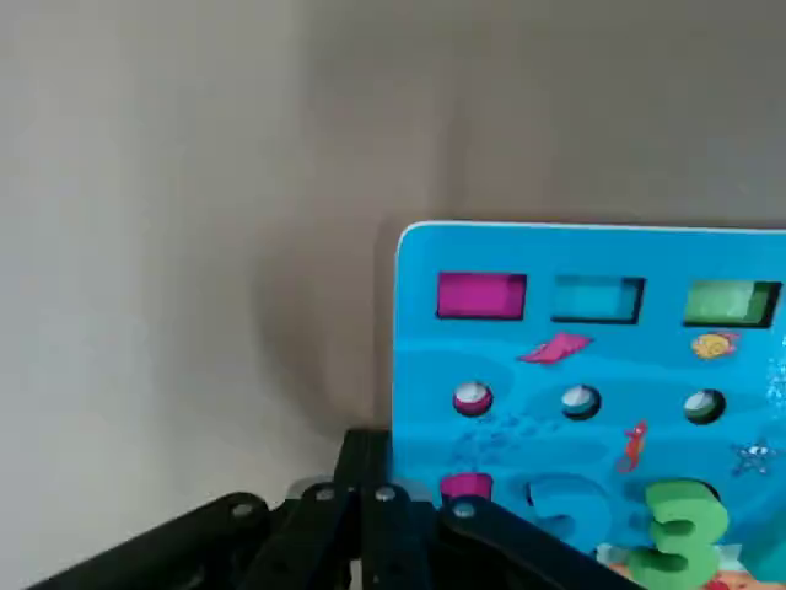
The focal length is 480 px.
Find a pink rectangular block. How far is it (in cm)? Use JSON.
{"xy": [464, 294], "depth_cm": 13.3}
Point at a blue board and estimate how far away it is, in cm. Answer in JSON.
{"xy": [602, 387], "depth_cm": 13.8}
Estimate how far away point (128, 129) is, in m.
0.13
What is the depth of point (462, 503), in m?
0.10
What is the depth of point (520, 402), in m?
0.14
